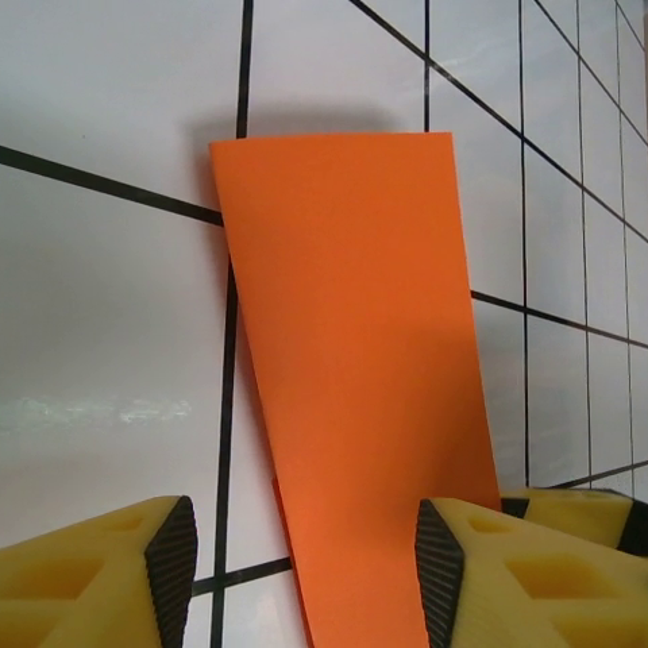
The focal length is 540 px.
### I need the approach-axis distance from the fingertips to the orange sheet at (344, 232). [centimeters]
~9.3 cm

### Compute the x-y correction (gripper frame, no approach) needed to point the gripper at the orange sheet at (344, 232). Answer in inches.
Right: 0.5 in, up: 1.0 in

